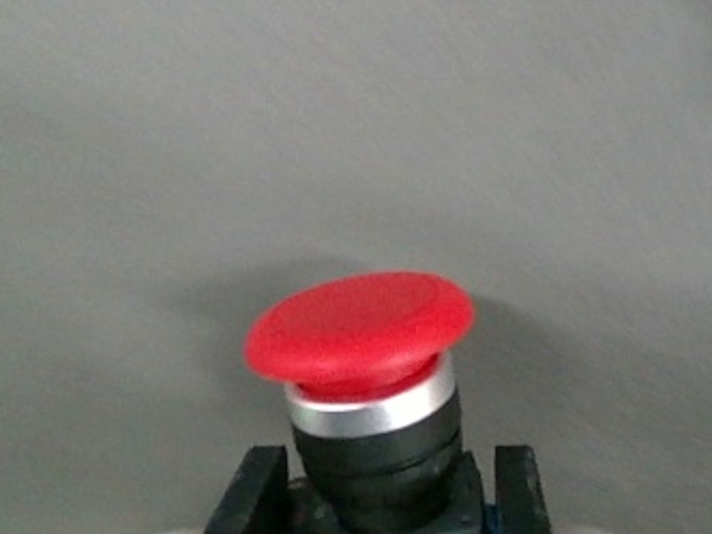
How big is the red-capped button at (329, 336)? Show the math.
Actual size ≈ 3.7 cm
Opposite edges: (249, 336), (462, 336)
Apparent size = 462 - 249 = 213 px
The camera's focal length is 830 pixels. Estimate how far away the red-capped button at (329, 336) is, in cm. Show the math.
Distance from the camera = focal length × actual size / apparent size = 830 × 3.7 / 213 = 14.4 cm
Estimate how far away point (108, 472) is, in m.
0.19
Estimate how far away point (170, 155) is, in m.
0.17
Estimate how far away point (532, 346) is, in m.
0.18
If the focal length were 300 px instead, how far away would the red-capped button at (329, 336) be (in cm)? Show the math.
Distance from the camera = focal length × actual size / apparent size = 300 × 3.7 / 213 = 5.2 cm
